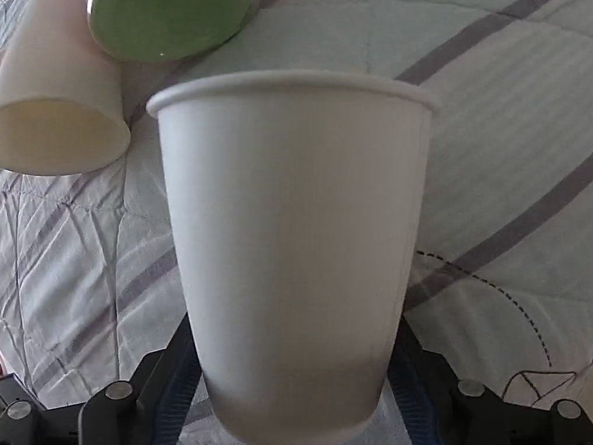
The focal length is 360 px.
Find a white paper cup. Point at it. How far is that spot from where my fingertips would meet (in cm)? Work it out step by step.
Where the fingertips would meet: at (294, 329), depth ≈ 12.9 cm
White paper cup: at (297, 174), depth ≈ 6.5 cm
Forward = object depth - fingertip depth = 6.5 - 12.9 = -6.4 cm
Right of the fingertips ≈ 0.0 cm
Down from the fingertips ≈ -4.7 cm
Distance = √(forward² + right² + down²) = √((-6.4)² + 0.0² + (-4.7)²) = 7.9 cm
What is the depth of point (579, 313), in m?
0.095
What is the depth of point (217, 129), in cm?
6.5
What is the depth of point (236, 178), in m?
0.067
